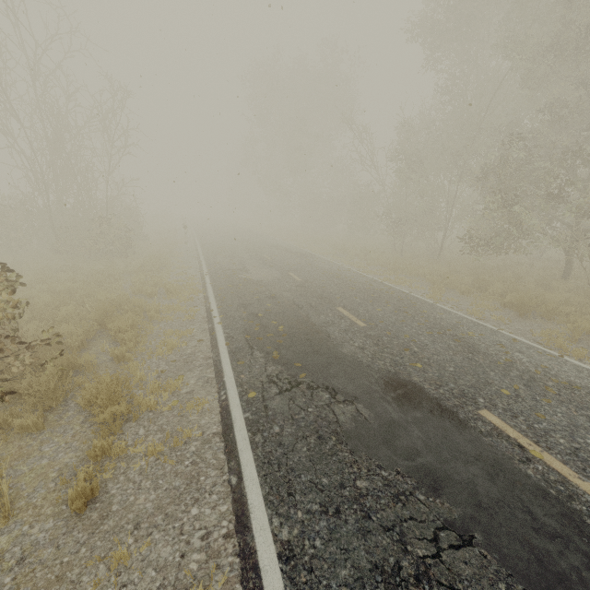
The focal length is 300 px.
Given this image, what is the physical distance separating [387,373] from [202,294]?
24.9 ft

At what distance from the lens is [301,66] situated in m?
30.2

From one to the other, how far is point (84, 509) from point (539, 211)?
59.9 ft

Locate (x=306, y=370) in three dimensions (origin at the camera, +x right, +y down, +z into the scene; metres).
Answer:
(0.22, 1.46, 5.74)

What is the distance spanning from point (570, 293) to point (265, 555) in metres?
14.0

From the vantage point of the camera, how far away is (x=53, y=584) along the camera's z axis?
105 inches

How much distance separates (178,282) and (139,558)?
427 inches

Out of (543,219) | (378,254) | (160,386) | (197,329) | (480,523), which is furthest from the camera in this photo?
(378,254)

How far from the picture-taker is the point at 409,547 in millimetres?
2803

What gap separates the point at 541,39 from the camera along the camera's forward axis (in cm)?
1026

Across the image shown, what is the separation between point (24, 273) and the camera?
12.9 metres

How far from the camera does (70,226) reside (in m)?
16.0

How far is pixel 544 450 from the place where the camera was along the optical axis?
12.8ft

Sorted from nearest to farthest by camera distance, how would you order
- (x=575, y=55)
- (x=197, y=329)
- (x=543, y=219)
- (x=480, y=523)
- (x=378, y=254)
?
1. (x=480, y=523)
2. (x=197, y=329)
3. (x=575, y=55)
4. (x=543, y=219)
5. (x=378, y=254)

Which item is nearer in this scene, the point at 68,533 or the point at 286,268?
the point at 68,533

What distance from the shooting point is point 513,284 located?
443 inches

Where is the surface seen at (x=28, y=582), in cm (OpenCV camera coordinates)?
(-242, 261, 268)

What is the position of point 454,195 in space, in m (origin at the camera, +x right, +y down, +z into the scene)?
(8.91, -5.52, 16.44)

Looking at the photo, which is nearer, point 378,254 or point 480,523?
point 480,523

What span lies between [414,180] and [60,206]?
20611mm

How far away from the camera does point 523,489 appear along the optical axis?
11.0 ft

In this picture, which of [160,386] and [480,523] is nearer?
[480,523]

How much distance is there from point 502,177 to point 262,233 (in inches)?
922
